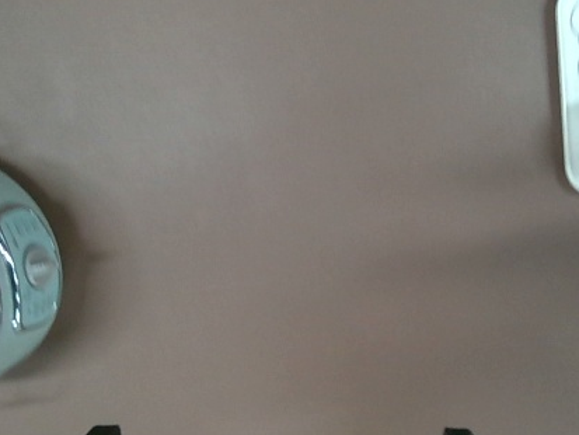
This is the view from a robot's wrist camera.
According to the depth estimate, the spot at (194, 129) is 0.59 metres from the camera.
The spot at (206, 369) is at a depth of 0.62 metres.
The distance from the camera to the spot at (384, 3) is 0.56 metres.
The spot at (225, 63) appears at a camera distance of 0.58 metres.
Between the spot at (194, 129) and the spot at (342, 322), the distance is 0.26 metres.
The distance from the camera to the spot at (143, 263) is 0.61 metres.
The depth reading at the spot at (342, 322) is 0.60 metres.
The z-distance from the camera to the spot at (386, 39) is 0.56 metres.
